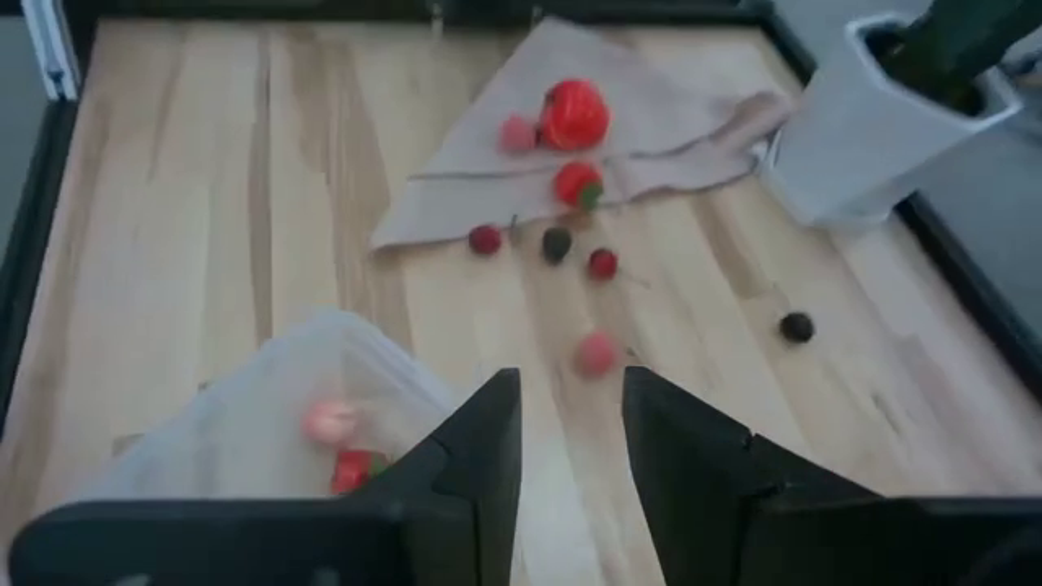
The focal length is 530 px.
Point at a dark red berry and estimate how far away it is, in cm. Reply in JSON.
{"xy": [603, 262], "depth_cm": 41.5}
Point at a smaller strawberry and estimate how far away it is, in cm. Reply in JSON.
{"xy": [573, 184], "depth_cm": 43.7}
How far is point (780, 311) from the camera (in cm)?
44.2
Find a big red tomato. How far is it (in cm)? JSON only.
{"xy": [572, 113], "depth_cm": 45.5}
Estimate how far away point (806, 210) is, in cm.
49.3
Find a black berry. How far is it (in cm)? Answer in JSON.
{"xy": [556, 244], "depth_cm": 41.7}
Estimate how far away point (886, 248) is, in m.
0.507
